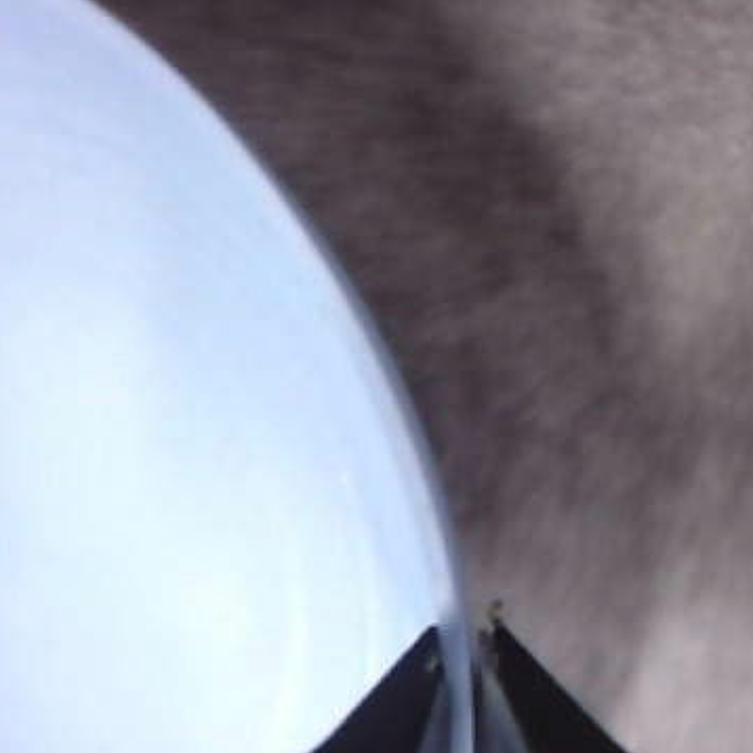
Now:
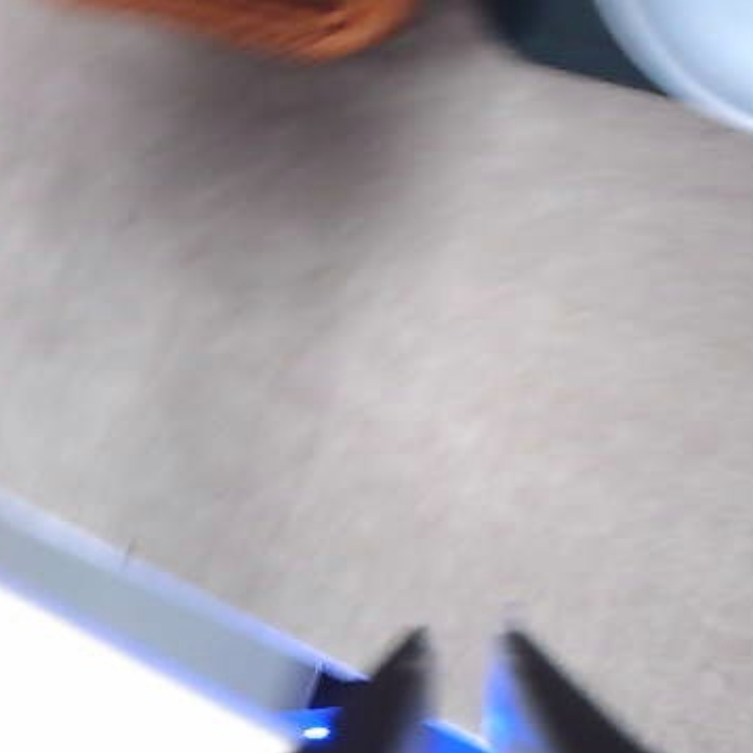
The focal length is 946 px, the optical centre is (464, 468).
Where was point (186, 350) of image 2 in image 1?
out of view
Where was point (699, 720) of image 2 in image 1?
out of view
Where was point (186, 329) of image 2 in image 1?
out of view
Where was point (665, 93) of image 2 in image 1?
out of view
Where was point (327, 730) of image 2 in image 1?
on the gripper
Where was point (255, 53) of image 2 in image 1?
out of view
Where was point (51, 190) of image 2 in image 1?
out of view
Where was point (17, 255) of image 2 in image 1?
out of view
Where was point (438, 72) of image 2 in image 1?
out of view
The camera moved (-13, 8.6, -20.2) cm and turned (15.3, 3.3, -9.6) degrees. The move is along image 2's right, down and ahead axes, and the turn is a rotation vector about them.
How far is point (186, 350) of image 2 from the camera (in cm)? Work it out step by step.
In image 1: out of view, so can't triangulate
Depth ≈ 44.3 cm
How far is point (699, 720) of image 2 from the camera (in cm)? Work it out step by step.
In image 1: out of view, so can't triangulate
Depth ≈ 34.7 cm
